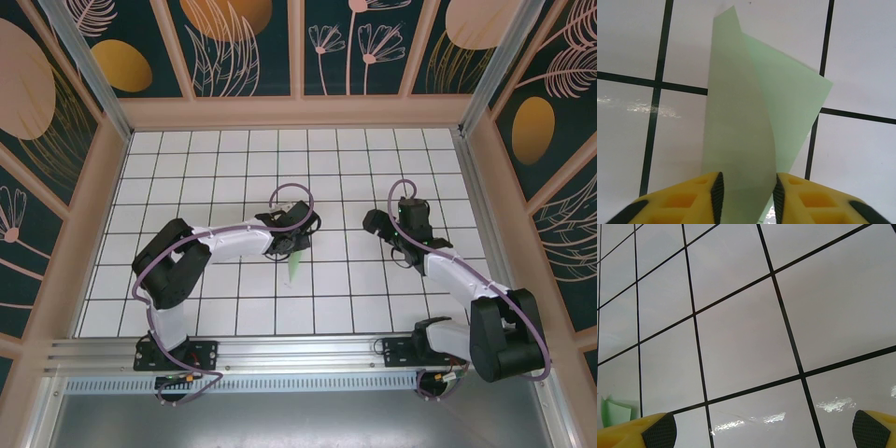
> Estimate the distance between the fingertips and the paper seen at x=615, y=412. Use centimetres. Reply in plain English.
The gap from the gripper tips to the paper seen at x=615, y=412 is around 26.0 cm.
